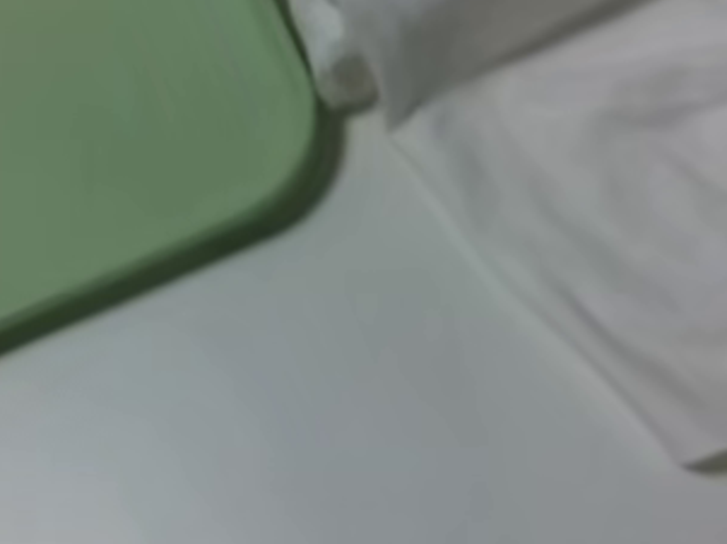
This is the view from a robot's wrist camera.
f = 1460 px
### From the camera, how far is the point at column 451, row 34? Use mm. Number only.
409

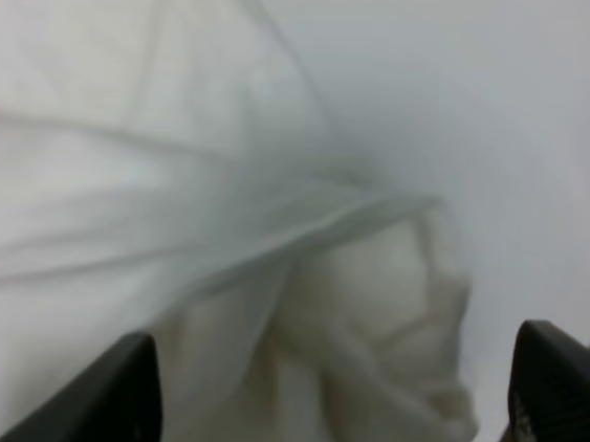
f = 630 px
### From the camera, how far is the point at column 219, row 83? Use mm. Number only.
251

